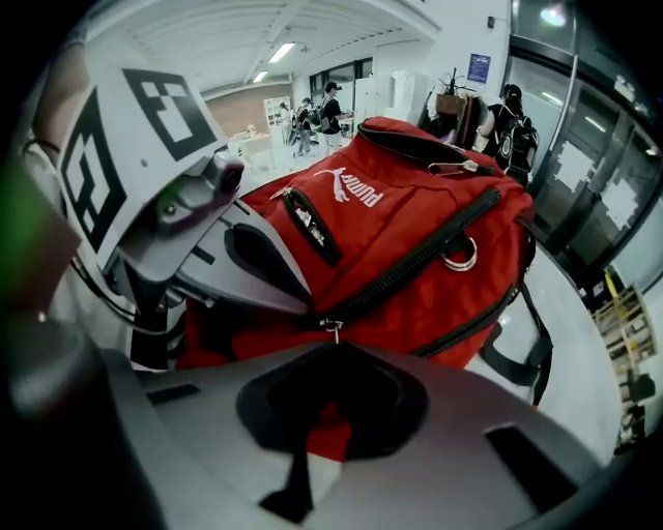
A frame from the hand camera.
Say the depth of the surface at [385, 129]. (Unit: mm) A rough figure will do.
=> approx. 167 mm
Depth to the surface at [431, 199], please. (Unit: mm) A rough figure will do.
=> approx. 114 mm
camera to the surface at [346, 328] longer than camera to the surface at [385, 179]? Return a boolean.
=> false
